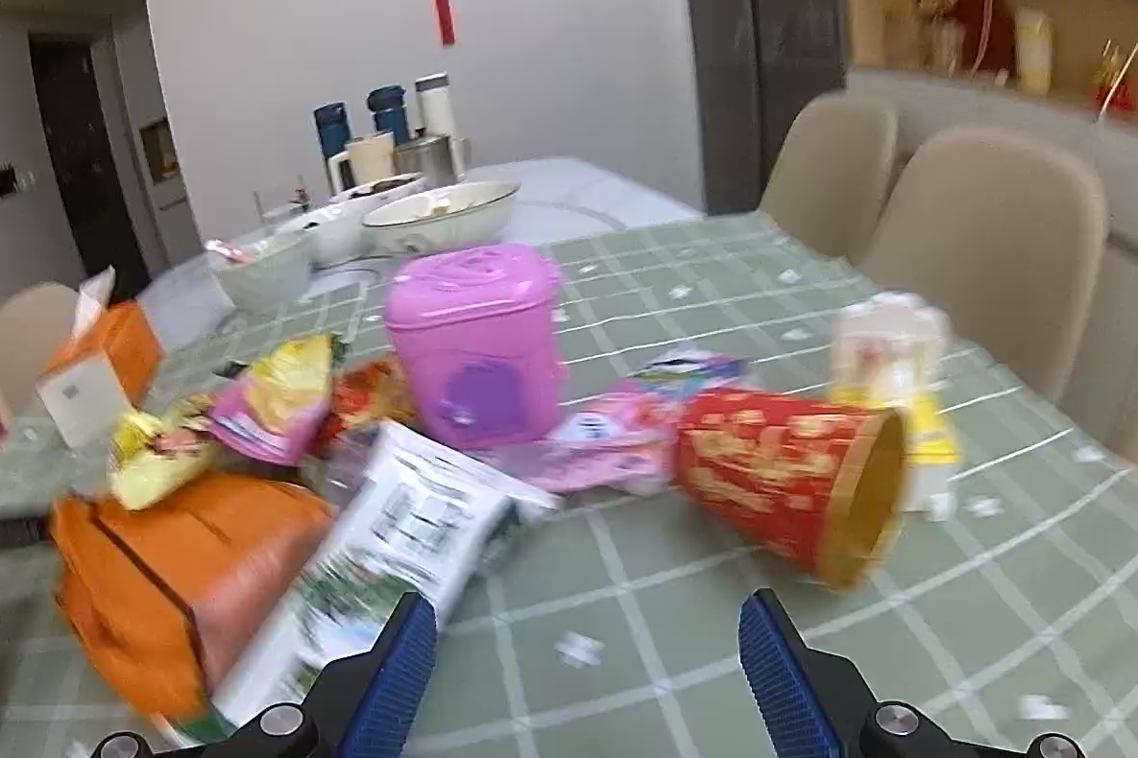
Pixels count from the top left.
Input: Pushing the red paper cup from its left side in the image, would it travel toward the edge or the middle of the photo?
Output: the edge
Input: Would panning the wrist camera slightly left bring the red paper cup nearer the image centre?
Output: no
